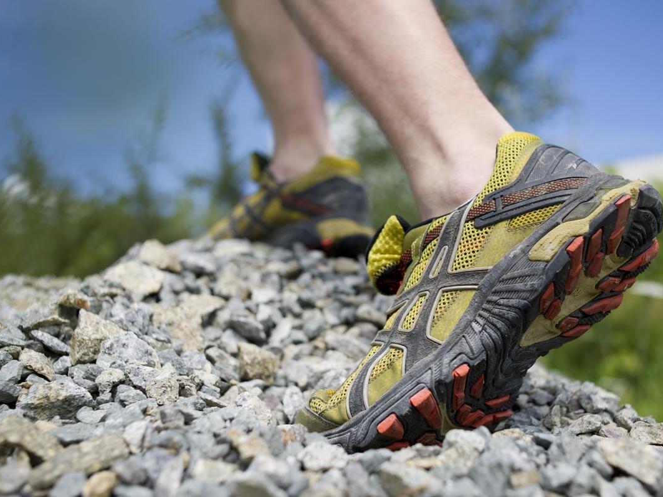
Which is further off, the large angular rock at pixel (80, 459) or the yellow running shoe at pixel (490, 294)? The yellow running shoe
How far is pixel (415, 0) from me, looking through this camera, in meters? 0.614m
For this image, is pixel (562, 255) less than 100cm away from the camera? Yes
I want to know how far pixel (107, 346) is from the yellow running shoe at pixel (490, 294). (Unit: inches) 10.9in
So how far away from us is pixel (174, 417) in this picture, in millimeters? 481mm
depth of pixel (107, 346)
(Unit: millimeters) 587mm
